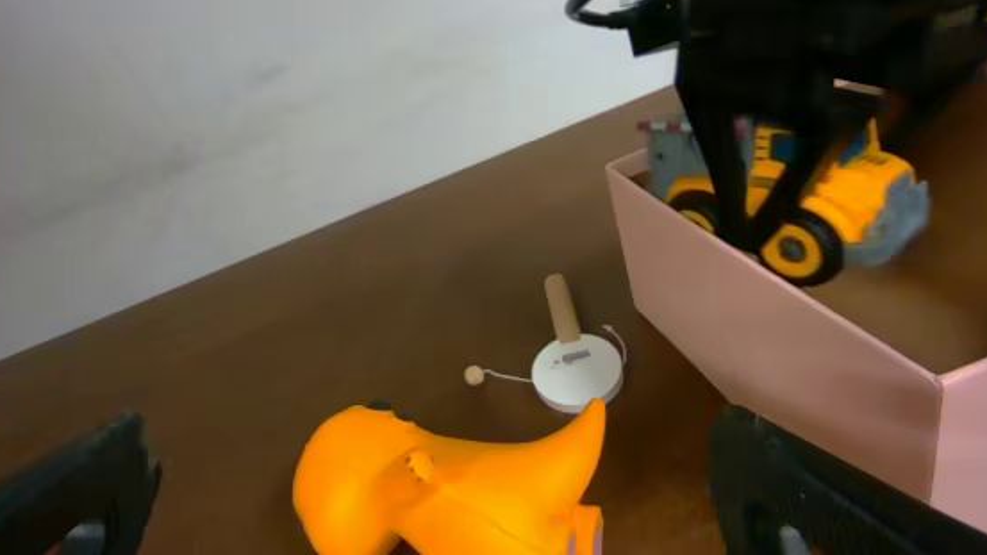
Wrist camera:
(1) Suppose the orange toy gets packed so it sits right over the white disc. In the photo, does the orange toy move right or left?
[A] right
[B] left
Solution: A
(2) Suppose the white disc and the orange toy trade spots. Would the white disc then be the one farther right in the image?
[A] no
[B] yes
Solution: A
